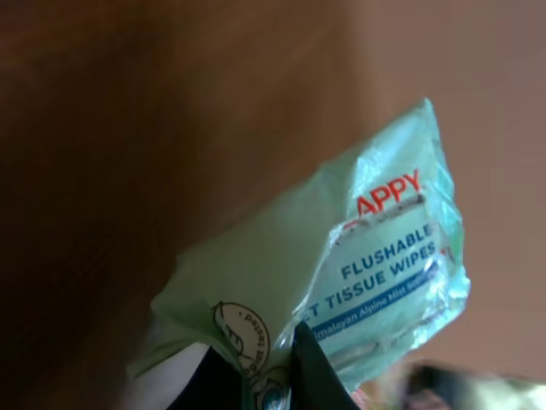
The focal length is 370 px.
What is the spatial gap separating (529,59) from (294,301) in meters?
0.257

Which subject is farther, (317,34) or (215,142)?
(317,34)

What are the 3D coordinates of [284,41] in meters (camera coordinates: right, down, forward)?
(0.005, -0.074, 0.166)

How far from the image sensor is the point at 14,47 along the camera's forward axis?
0.072 metres

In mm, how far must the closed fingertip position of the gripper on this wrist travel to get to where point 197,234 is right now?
43

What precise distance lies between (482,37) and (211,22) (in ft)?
0.679

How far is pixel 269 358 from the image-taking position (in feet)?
0.249

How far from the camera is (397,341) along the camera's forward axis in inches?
4.27

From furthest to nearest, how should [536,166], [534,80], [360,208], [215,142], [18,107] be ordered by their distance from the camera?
[536,166], [534,80], [215,142], [360,208], [18,107]

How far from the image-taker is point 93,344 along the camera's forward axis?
89 mm

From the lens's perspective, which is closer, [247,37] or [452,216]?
[452,216]

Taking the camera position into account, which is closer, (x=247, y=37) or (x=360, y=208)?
(x=360, y=208)

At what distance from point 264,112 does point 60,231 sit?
0.313 ft

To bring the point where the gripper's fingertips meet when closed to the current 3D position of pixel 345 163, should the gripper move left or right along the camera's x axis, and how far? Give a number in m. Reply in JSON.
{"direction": "right", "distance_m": 0.020}

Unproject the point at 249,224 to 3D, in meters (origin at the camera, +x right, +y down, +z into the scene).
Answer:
(-0.005, 0.004, 0.083)

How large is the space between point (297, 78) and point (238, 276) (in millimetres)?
127

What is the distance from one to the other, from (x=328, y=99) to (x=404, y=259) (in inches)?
5.17

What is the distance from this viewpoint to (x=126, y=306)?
0.319 feet

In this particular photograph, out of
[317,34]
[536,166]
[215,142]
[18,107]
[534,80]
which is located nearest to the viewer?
[18,107]

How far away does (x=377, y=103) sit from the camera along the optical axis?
289 millimetres

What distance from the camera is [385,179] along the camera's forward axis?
0.101 meters

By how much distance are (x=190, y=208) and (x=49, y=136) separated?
47 millimetres

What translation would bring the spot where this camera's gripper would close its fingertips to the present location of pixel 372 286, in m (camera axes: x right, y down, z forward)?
(0.028, -0.013, 0.005)

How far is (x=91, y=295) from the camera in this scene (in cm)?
8.8

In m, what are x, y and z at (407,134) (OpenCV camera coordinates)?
(0.038, -0.020, 0.105)

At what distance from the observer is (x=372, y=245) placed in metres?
0.099

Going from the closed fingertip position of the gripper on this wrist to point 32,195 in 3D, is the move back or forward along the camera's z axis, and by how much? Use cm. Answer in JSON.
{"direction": "back", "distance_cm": 1.9}
